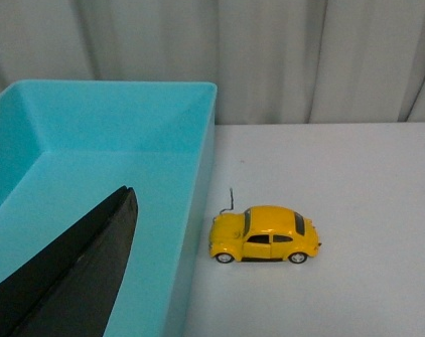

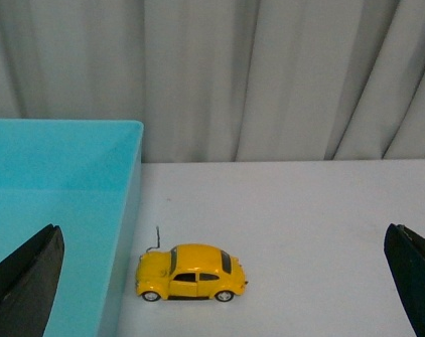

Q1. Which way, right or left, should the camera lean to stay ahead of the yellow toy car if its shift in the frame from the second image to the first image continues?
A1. right

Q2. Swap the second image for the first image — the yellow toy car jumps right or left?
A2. right

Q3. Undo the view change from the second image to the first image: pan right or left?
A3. right

